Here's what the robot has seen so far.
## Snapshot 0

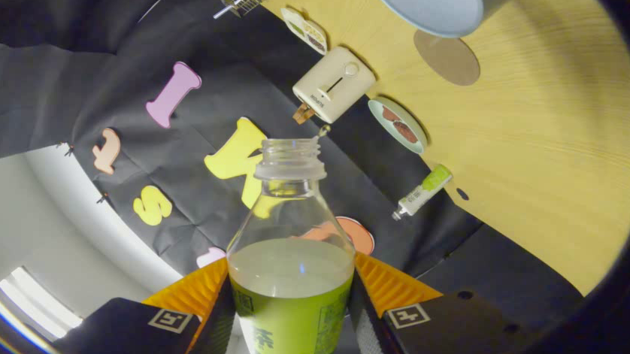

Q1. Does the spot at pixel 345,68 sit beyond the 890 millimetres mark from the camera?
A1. no

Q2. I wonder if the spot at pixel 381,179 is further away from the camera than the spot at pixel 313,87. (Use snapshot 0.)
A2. yes

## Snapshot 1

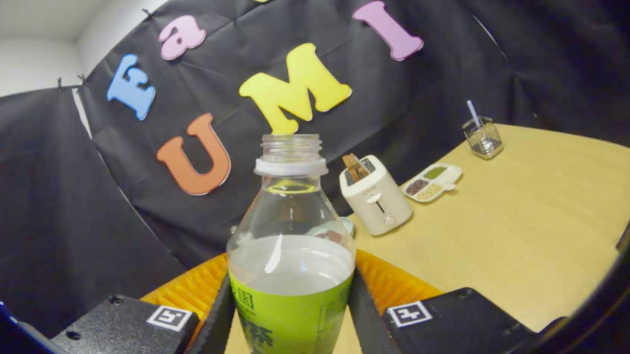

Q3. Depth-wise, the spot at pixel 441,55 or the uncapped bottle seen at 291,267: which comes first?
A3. the uncapped bottle seen at 291,267

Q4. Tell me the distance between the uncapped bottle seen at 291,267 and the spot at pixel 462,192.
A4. 600 millimetres

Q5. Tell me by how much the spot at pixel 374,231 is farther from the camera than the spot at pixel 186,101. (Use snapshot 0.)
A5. 168 millimetres

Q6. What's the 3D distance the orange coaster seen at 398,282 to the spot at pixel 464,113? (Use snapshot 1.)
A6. 936 millimetres

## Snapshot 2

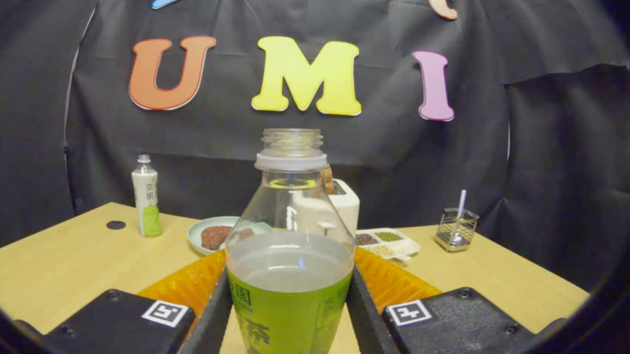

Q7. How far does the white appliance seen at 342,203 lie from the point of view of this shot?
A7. 420 millimetres

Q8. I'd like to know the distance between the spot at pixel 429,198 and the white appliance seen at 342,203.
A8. 530 millimetres

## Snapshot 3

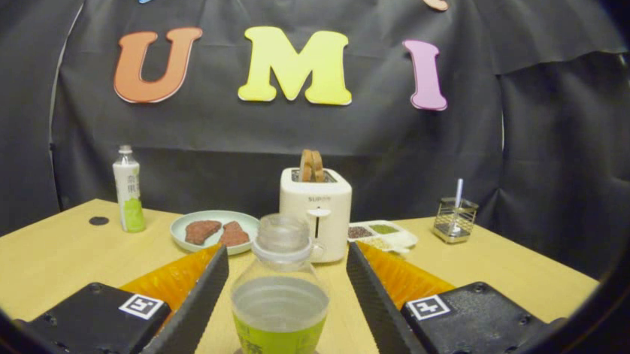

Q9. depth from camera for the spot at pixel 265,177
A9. 684 millimetres

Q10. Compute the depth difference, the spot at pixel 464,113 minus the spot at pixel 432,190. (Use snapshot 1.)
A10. 220 millimetres

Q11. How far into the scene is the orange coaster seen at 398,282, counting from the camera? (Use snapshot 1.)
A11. 102 millimetres

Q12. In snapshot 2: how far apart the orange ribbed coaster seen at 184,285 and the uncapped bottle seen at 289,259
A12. 53 millimetres

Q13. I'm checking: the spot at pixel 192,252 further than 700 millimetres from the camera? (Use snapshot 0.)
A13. yes

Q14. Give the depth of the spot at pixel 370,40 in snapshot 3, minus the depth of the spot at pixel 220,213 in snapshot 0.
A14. -305 millimetres

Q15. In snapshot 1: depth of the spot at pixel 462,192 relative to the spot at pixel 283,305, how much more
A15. 456 millimetres

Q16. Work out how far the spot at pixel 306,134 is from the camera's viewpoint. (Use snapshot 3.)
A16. 689 millimetres

